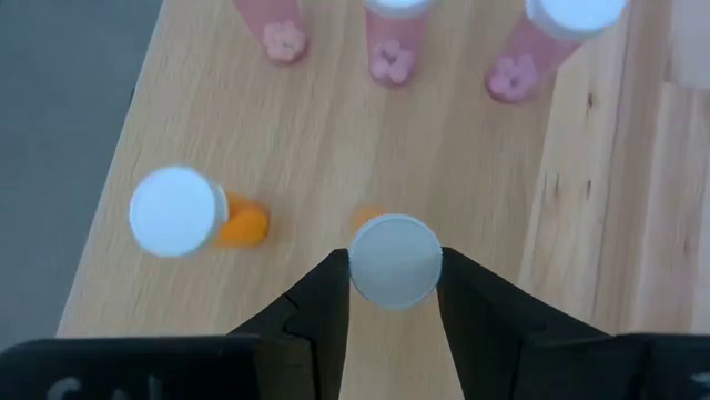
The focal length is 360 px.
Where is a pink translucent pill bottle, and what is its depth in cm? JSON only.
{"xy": [405, 26], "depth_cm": 12.1}
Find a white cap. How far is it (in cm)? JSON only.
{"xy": [395, 248], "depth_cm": 9.8}
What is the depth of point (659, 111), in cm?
30.7
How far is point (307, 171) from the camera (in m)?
0.17
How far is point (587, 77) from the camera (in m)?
0.31
